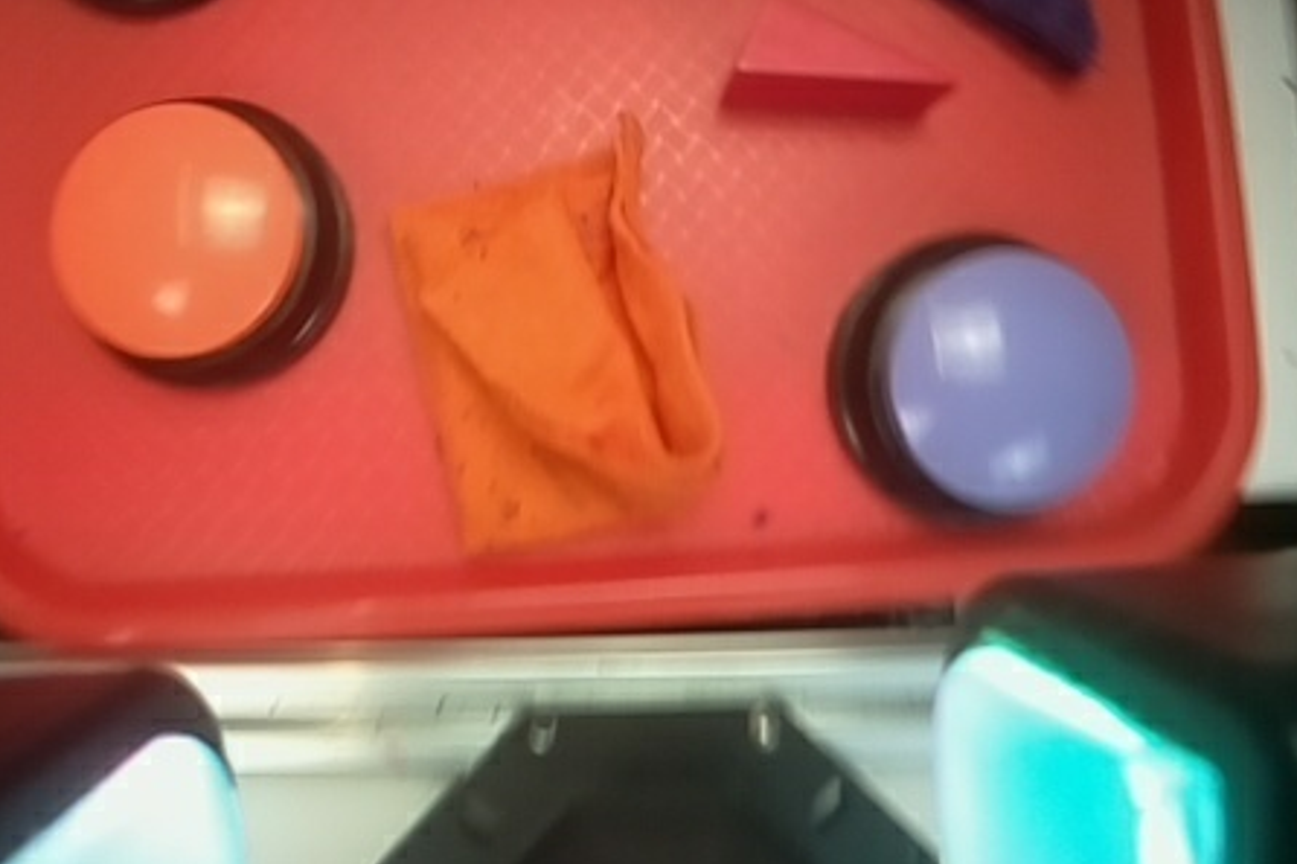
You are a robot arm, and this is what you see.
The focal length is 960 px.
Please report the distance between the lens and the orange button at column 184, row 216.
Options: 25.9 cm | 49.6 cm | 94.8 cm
25.9 cm

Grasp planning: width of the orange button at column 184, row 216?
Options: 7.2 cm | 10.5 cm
7.2 cm

